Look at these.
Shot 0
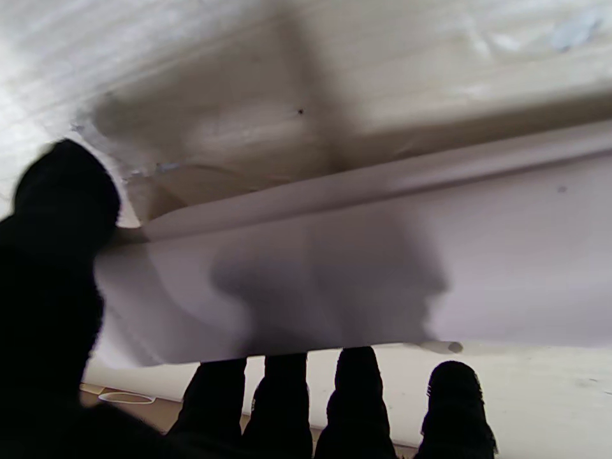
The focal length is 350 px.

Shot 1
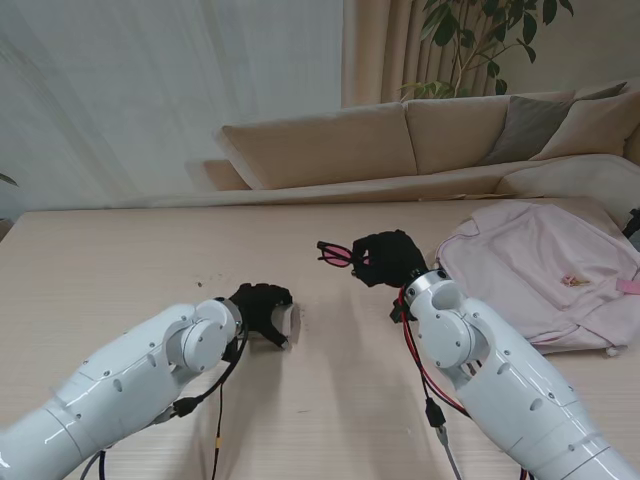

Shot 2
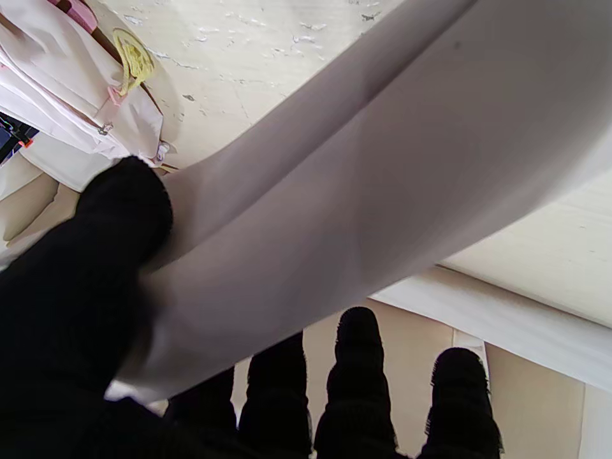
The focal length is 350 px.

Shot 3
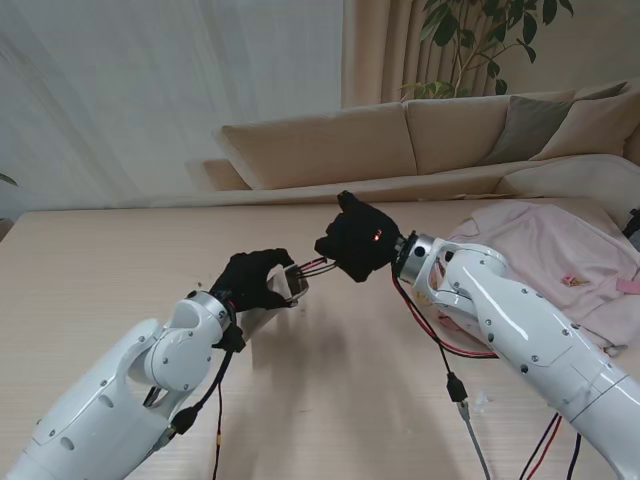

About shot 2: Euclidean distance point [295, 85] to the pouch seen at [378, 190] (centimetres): 22.4
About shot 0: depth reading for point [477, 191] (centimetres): 7.5
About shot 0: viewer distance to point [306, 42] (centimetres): 6.2
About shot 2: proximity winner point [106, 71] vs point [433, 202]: point [433, 202]
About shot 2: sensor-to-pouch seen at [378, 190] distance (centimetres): 8.8
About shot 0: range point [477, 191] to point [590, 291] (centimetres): 4.1
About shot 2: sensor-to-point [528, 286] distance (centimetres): 39.6
